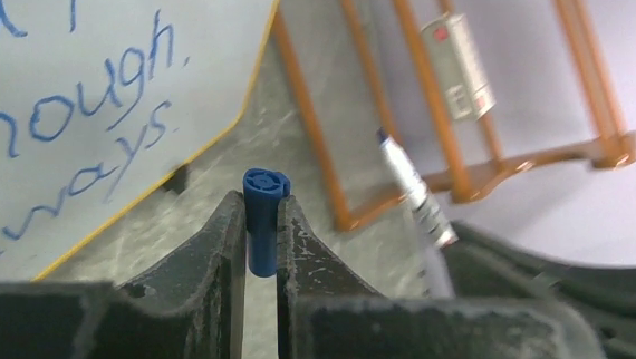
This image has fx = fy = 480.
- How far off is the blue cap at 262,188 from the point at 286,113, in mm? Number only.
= 441
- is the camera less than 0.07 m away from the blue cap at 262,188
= No.
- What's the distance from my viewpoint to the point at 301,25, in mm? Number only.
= 626
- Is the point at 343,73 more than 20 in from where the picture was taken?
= Yes.
